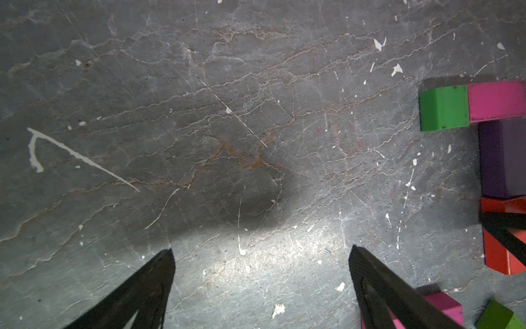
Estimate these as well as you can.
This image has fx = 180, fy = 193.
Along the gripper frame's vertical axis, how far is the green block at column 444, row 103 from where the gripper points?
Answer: Up: 5.9 centimeters.
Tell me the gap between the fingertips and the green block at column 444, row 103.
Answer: 17.1 centimeters.
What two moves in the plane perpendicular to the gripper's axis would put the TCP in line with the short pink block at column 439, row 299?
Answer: Right: 14.8 centimeters, down: 8.1 centimeters.
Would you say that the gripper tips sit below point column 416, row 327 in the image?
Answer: No.
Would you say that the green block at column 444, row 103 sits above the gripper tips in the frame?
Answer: Yes.
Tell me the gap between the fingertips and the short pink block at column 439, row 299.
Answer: 17.0 centimeters.
